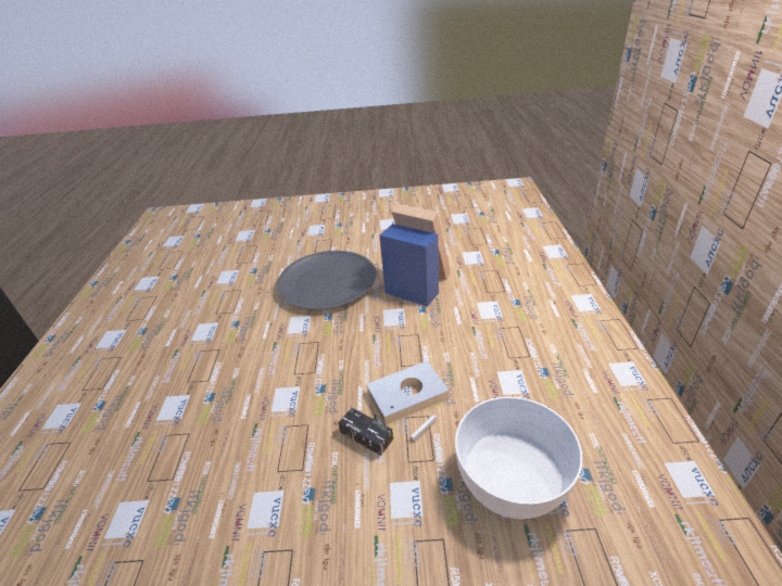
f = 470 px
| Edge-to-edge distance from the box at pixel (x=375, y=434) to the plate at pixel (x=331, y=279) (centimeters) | 21.5 centimeters |
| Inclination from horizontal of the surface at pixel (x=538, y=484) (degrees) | 0 deg |
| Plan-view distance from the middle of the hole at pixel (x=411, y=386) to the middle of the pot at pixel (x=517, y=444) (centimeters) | 16.5 centimeters |
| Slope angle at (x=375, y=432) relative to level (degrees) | 0 deg |
